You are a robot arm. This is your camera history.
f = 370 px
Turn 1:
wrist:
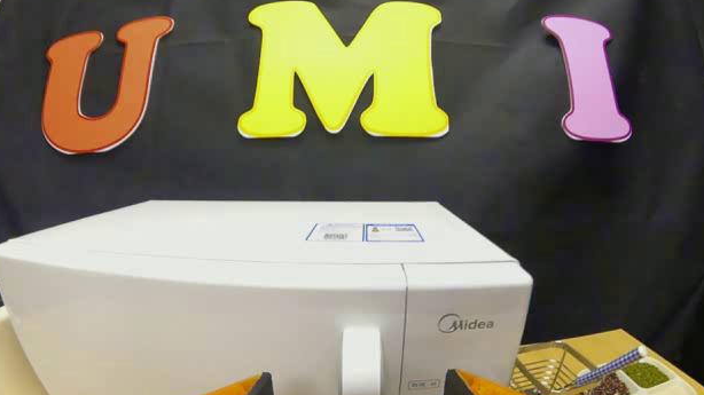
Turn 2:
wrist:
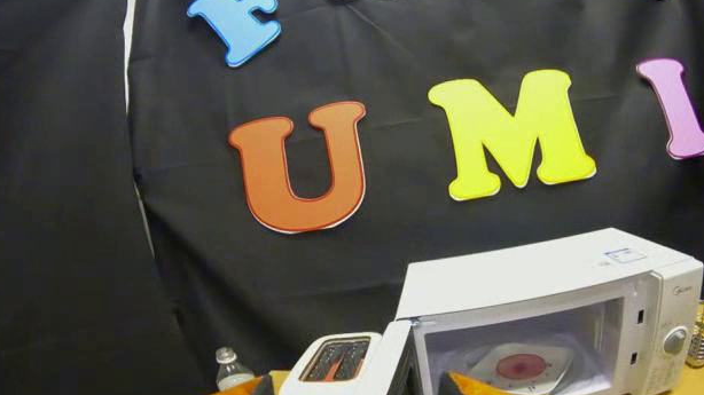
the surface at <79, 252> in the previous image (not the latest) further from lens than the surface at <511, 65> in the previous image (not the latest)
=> No.
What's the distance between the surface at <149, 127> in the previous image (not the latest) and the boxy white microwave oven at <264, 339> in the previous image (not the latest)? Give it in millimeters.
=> The distance is about 516 millimeters.
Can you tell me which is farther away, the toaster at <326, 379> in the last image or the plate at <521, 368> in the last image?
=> The farther one is the plate.
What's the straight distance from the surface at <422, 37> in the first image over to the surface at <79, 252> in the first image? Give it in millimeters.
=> Approximately 587 millimeters.
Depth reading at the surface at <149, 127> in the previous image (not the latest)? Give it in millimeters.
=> Close to 540 millimeters.
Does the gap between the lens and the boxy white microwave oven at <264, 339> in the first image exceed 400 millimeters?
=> No.
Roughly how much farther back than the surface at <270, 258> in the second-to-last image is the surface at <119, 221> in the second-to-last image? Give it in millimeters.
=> It's 99 millimeters deeper.
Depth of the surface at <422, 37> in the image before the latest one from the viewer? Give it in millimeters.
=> 559 millimeters or so.
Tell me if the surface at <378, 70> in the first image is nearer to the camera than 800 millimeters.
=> Yes.
